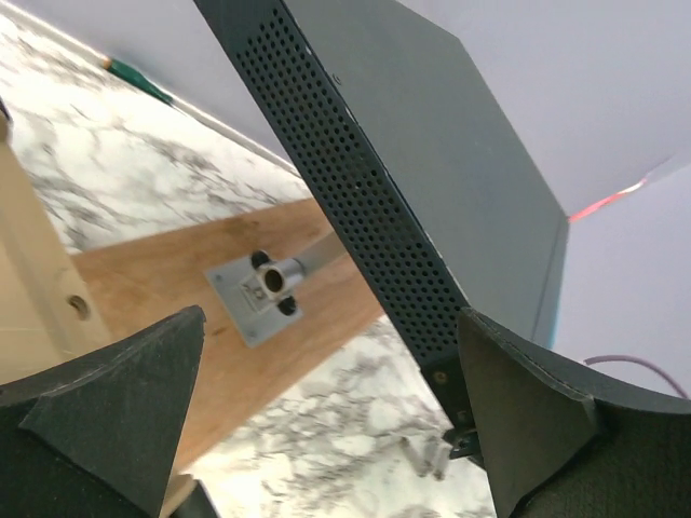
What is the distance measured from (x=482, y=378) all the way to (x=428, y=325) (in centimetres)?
8.8

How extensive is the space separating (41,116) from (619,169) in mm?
936

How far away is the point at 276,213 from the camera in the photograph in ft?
2.00

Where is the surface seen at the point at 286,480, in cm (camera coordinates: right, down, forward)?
(-6.6, 22.9, 44.5)

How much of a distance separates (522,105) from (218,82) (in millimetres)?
469

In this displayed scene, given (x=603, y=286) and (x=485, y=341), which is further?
(x=603, y=286)

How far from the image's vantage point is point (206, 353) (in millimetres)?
433

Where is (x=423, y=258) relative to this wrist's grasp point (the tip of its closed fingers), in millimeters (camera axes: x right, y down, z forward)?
(42, -22, 52)

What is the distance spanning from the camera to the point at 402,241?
0.20 m

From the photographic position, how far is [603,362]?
2.581 feet

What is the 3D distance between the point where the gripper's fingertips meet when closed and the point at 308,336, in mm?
402

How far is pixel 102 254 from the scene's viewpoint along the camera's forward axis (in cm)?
40.4

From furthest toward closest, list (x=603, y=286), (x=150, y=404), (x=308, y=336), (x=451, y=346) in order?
1. (x=603, y=286)
2. (x=308, y=336)
3. (x=451, y=346)
4. (x=150, y=404)

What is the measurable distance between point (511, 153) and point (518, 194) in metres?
0.09

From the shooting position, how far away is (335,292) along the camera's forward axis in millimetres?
617

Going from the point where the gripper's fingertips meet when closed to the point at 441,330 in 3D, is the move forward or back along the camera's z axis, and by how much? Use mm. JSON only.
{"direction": "forward", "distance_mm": 59}

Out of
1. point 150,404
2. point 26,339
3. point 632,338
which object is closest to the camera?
point 150,404

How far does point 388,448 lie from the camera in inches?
22.40

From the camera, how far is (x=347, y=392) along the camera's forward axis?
0.56m

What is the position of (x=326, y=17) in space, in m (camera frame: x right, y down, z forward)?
(-0.012, -0.133, 0.226)

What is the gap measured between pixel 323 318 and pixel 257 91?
15.54 inches

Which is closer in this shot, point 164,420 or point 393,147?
point 164,420

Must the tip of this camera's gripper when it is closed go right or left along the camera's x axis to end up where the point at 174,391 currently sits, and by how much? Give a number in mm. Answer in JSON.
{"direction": "left", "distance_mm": 45}

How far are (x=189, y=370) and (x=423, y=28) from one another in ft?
1.31

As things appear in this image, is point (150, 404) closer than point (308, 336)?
Yes

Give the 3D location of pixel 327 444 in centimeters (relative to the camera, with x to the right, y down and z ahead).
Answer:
(-2.6, 21.5, 50.3)

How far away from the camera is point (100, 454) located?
0.285 feet
